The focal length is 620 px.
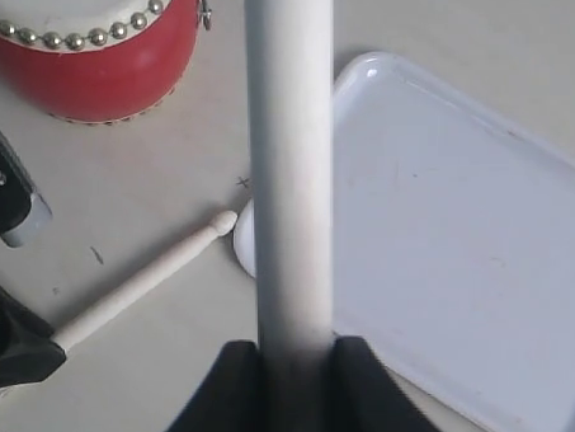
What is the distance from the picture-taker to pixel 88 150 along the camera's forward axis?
0.42m

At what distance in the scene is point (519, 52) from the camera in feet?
1.58

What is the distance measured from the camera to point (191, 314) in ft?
1.30

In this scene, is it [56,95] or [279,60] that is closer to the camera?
[279,60]

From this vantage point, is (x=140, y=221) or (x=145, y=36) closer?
(x=145, y=36)

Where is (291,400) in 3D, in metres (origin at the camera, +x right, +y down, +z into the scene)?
(0.001, 0.032, 0.108)

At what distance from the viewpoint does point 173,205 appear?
416mm

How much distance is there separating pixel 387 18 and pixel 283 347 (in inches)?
16.52

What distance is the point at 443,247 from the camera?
16.70 inches

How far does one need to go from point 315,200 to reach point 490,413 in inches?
13.43

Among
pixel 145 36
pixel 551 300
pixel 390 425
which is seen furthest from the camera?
pixel 551 300

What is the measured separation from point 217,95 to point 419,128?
146 millimetres

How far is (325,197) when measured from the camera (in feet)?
0.34

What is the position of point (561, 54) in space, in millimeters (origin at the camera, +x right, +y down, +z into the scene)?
(211, -125, 487)

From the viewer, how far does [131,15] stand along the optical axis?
0.34 metres

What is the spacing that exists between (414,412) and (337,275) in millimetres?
321

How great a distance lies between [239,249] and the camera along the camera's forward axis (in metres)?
0.41

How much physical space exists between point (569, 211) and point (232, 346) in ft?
1.28

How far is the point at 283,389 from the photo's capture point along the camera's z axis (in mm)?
108

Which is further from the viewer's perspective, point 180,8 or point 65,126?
point 65,126

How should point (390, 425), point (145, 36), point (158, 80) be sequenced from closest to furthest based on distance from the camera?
point (390, 425), point (145, 36), point (158, 80)

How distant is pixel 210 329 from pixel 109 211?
0.10 meters

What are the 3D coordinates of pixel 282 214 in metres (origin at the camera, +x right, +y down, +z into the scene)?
(-0.001, 0.000, 0.101)
